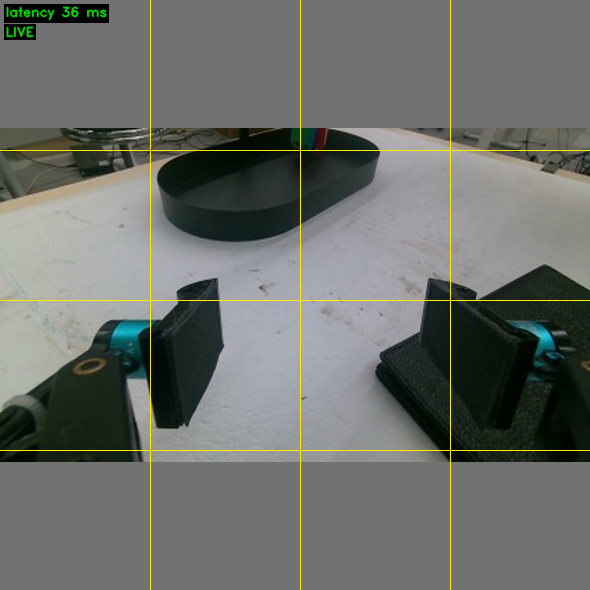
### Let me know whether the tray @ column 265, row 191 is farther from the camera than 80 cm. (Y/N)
N

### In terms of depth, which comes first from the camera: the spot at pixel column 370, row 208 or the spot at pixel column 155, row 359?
The spot at pixel column 155, row 359

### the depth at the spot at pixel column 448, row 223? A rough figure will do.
32 cm

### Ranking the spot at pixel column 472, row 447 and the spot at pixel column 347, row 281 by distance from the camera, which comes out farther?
The spot at pixel column 347, row 281

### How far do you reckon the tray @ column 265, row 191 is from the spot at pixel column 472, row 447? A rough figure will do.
30 cm

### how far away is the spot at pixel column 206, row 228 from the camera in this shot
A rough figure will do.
26 cm

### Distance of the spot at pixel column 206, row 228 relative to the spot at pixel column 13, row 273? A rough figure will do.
14 cm

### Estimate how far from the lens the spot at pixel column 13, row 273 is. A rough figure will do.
22 cm

